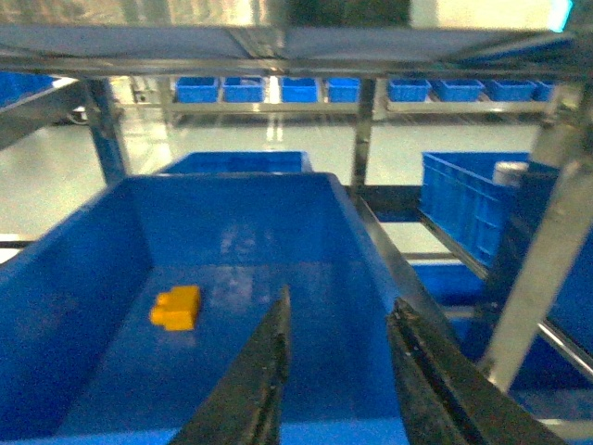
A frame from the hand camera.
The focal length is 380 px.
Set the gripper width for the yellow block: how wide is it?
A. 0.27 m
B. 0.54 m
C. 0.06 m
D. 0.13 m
C.
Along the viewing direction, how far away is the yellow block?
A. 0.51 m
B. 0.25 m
A.
